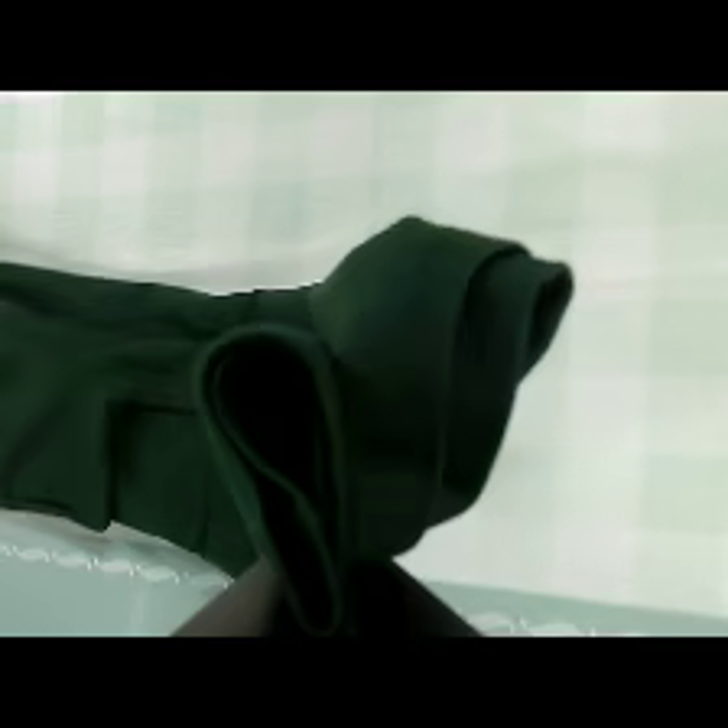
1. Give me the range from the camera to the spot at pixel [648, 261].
Close to 384 millimetres.
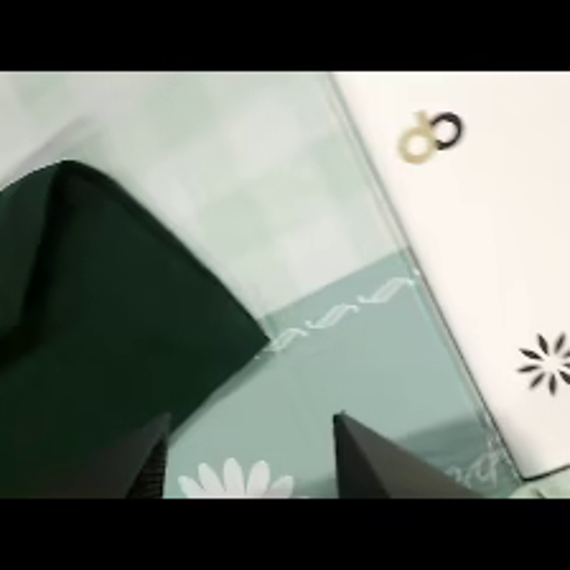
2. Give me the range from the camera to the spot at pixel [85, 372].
Close to 428 millimetres.
